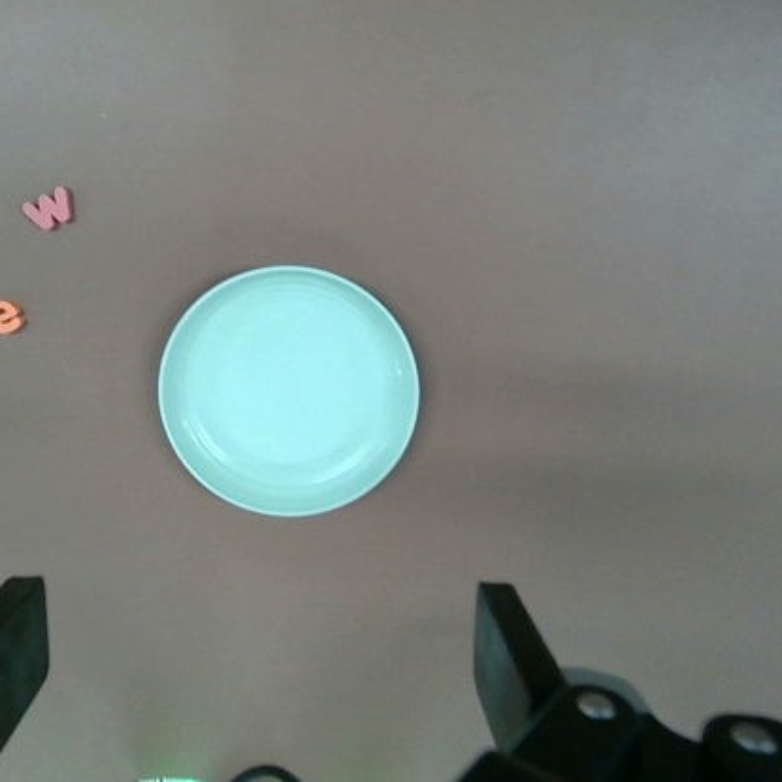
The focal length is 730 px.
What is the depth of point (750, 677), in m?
0.62
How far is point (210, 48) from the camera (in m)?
0.53
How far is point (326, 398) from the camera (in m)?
0.57
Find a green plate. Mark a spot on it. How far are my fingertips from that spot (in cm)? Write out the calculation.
Where the fingertips would meet: at (267, 598), depth ≈ 16.4 cm
Green plate: at (289, 391), depth ≈ 57.3 cm
Ahead = object depth − fingertip depth = 57.3 − 16.4 = 40.9 cm
Right of the fingertips ≈ -1.0 cm
Down from the fingertips ≈ -1.4 cm
Total distance = √(ahead² + right² + down²) = √(40.9² + (-1.0)² + (-1.4)²) = 40.9 cm
